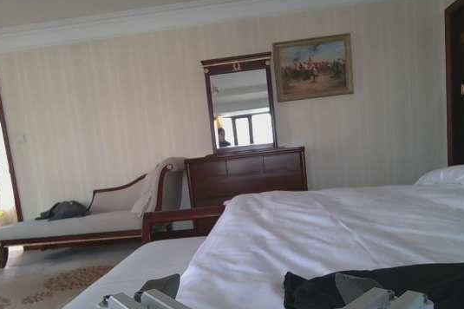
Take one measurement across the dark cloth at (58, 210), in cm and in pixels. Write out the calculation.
True span ≈ 46.2 cm
Endpoints: (41, 213), (85, 207)
Span in the image = √((85 - 41)² + (213 - 207)²) = 44 px
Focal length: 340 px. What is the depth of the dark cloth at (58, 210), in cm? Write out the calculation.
Distance from the camera = focal length × true span / span in the image = 340 × 46.2 / 44 = 357.0 cm
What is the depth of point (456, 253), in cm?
65.1
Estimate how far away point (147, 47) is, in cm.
369.4
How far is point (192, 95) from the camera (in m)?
3.737
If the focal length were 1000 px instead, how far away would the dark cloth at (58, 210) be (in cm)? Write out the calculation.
Distance from the camera = focal length × true span / span in the image = 1000 × 46.2 / 44 = 1050.0 cm
